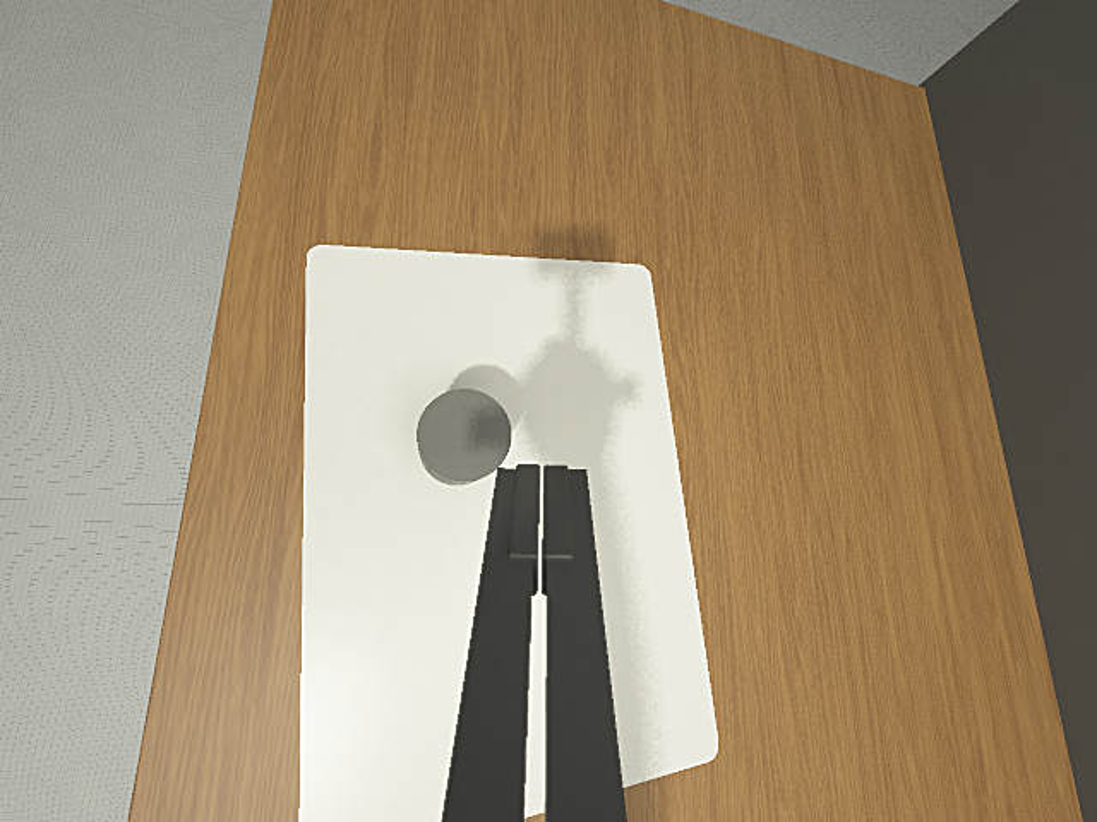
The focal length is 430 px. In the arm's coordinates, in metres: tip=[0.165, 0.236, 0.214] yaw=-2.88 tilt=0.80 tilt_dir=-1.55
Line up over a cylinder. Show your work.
Cylinder: at (463, 437)
Where the gripper would land if lowered vertically: (472, 494)
Gap right in the picture ≈ -0.014 m
Gap up in the picture ≈ 0.035 m
Picture right, in the arm's axes = (cos(yaw), sin(yaw)) = (cos(-2.88), sin(-2.88)) = (-0.966, -0.259)
Picture up, in the arm's axes = (-sin(yaw), cos(yaw)) = (0.259, -0.966)
Move = gap right × picture right + gap up × picture up = -0.014 × (-0.966, -0.259) + 0.035 × (0.259, -0.966) = (0.023, -0.030) m
Goal = tip + move = (0.165, 0.236) + (0.023, -0.030) = (0.188, 0.206) m
Distance to move = √(0.023² + (-0.030)²) = 0.038 m
Already lined up (within 0.02 m)? 0.038 ≥ 0.02, so no
